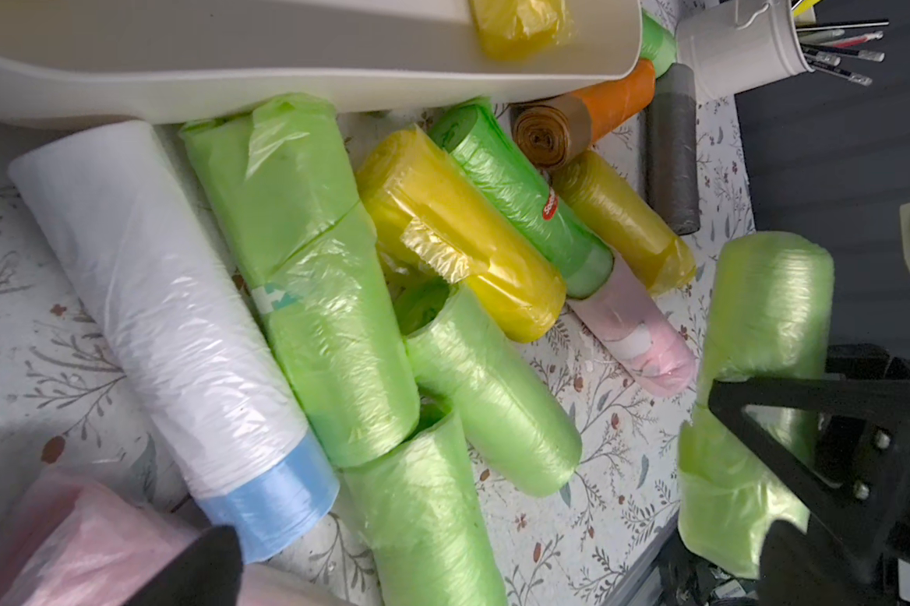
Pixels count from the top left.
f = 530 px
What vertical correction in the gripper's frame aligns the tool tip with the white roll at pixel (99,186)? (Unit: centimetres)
up: 3.4 cm
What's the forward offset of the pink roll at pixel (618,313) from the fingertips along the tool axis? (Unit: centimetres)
23.9 cm
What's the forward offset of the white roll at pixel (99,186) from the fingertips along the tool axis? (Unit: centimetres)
8.6 cm
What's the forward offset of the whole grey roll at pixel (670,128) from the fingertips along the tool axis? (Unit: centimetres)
40.6 cm
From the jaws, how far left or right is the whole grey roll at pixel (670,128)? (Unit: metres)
right: 0.158 m
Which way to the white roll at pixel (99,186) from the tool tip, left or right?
left
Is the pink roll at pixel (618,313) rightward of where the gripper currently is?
yes
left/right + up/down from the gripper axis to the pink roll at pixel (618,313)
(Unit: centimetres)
right: 8.4 cm; down: 10.8 cm
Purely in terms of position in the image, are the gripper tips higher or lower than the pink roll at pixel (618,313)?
lower
